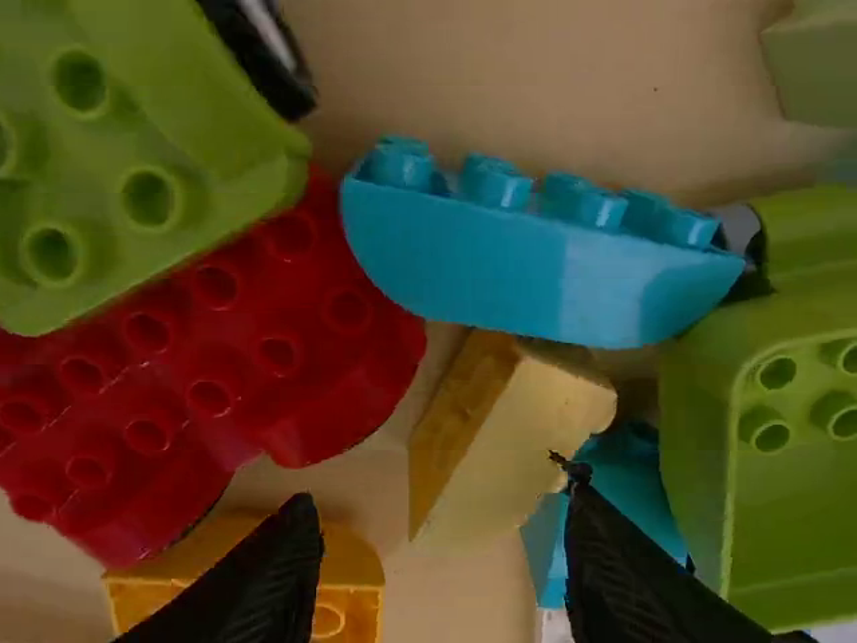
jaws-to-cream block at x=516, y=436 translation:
1.3 cm right / 1.3 cm up / 0.7 cm forward.
